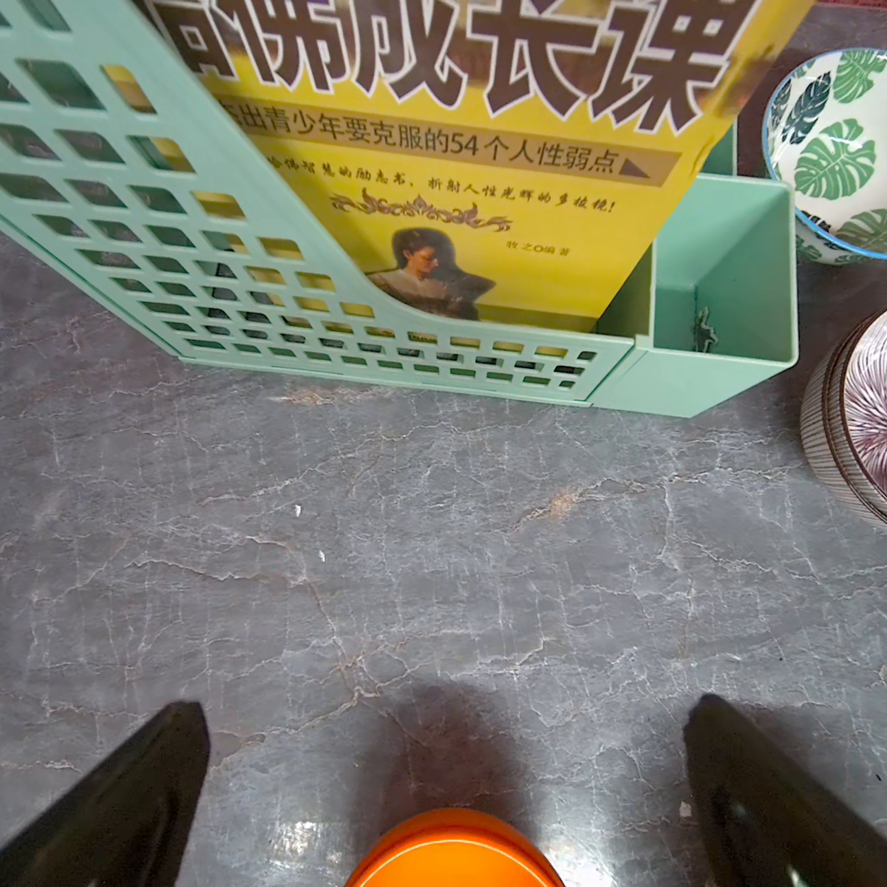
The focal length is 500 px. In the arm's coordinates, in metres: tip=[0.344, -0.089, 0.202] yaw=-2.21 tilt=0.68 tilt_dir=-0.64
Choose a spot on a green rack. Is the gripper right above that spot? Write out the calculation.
Green rack: pixel (46, 191)
Going straight down, the gripper lands at: (445, 612)
Offset right in the image: about -0.132 m
Offset up in the image: about 0.140 m
Image right, in the arm's axes = (cos(yaw), sin(yaw)) = (cos(-2.21), sin(-2.21)) = (-0.597, -0.803)
Image up, in the arm's axes = (-sin(yaw), cos(yaw)) = (0.803, -0.597)
Move = offset right * image right + offset up * image up = -0.132 * (-0.597, -0.803) + 0.140 * (0.803, -0.597) = (0.191, 0.022) m
Goal = tip + move = (0.344, -0.089) + (0.191, 0.022) = (0.535, -0.067) m
Length of the move = sqrt(0.191^2 + 0.022^2) = 0.192 m
Lined up (within 0.02 m)? 0.192 >= 0.02, so no
